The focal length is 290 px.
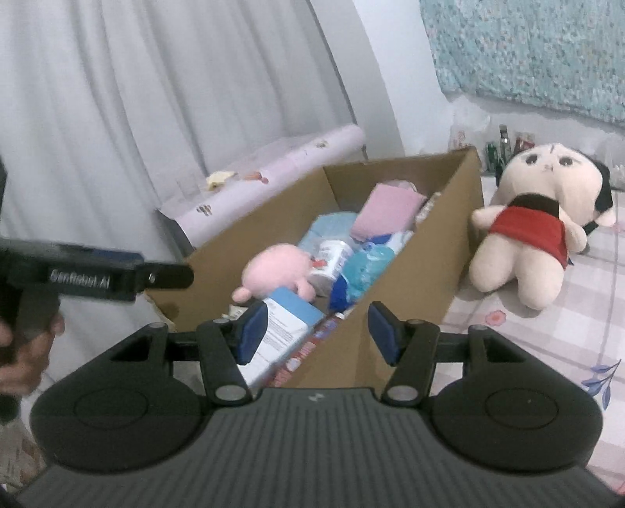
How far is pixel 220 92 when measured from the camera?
118.0cm

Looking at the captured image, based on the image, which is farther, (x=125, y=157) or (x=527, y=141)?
(x=527, y=141)

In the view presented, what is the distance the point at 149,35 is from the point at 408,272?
147.8cm

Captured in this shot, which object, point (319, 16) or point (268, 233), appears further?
point (319, 16)

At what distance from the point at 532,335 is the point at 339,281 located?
0.216 m

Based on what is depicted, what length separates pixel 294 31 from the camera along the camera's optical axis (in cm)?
121.2

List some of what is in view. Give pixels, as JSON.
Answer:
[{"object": "checked cloth", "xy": [586, 313]}]

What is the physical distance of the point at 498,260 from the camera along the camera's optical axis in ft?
0.746

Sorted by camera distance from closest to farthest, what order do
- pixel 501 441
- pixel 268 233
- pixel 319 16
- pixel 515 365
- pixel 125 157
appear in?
pixel 501 441, pixel 515 365, pixel 268 233, pixel 125 157, pixel 319 16

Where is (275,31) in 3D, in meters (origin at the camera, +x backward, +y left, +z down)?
(-1.184, 0.221, -1.046)

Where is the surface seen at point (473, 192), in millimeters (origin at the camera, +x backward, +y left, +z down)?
(-302, -186, -50)

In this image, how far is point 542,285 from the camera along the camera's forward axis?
7.18 inches

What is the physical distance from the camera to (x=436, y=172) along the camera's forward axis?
35.8cm

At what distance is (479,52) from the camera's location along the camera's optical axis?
3.589ft

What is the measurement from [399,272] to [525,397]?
152mm

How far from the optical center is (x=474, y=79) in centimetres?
121.3

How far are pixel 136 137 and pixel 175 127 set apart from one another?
0.193 metres

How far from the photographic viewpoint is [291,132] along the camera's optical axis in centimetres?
139.3
